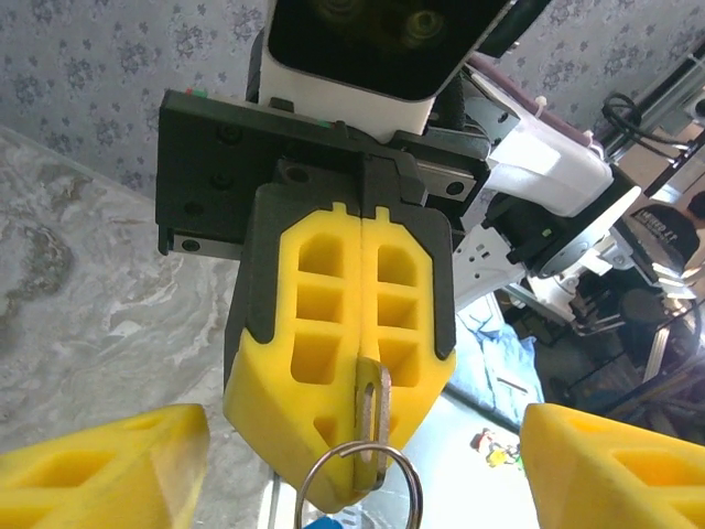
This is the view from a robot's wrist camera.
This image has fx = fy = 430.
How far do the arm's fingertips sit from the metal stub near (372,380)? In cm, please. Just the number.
1.4
